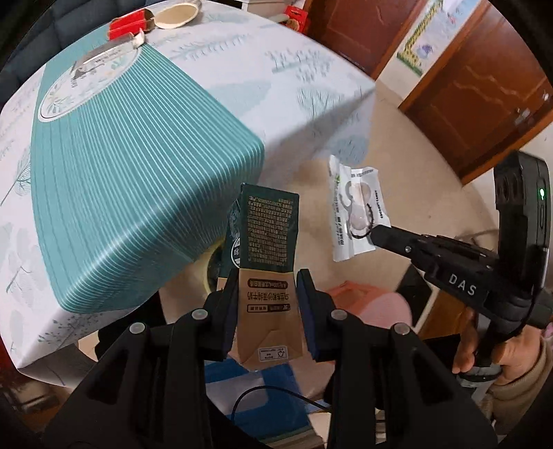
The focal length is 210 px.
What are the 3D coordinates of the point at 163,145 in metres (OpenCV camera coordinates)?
(-0.103, -0.070, 0.173)

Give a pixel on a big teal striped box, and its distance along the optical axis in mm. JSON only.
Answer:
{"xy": [131, 165], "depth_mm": 161}

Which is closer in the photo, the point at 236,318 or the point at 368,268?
the point at 236,318

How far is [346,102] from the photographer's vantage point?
0.804 feet

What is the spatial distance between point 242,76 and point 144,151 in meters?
0.154

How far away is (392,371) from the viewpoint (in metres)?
0.050

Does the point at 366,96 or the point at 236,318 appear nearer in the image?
the point at 236,318

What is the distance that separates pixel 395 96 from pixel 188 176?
224.2cm

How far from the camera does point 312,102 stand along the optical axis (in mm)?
227

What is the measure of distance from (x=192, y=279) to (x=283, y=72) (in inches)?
32.15

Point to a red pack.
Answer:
[127,24]

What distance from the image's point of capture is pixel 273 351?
10.0cm

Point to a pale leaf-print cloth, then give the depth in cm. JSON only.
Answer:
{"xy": [276, 69], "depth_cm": 24.0}

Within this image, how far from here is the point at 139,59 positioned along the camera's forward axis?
0.702ft

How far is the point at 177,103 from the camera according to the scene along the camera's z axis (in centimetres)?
19.3

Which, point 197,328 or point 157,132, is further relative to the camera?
point 157,132

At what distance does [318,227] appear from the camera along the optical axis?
3.334ft

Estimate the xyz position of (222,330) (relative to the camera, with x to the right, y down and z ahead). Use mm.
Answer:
(-19, 43, 73)

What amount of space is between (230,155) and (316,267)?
0.860 meters

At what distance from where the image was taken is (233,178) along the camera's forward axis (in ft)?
0.630
